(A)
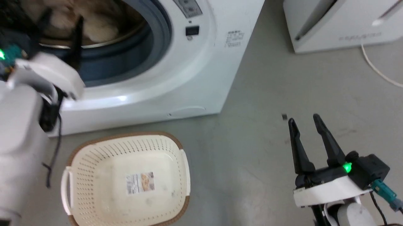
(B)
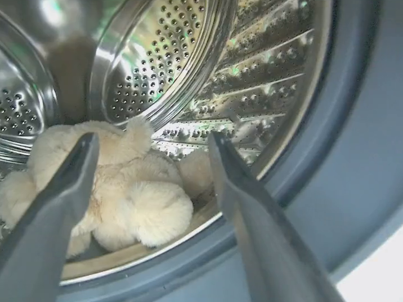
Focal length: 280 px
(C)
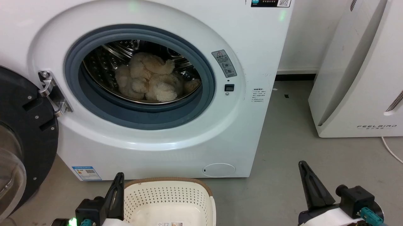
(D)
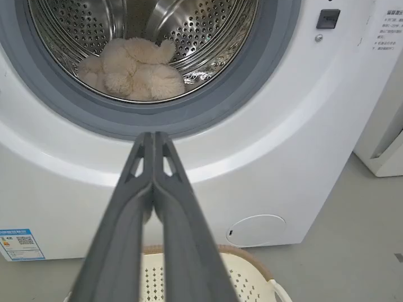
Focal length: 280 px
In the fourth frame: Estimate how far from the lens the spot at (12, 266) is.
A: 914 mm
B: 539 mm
B: 539 mm
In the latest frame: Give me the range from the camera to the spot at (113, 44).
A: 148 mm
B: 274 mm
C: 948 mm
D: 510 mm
D: 510 mm
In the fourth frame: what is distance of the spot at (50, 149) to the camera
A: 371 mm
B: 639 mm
A: 371 mm
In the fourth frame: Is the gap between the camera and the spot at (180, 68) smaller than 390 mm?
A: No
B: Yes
A: No
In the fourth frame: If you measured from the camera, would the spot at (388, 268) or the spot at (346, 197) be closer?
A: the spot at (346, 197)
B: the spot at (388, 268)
B: the spot at (388, 268)
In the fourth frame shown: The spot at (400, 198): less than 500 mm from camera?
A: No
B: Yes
A: No
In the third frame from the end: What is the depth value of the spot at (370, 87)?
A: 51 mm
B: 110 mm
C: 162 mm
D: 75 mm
C: 162 mm
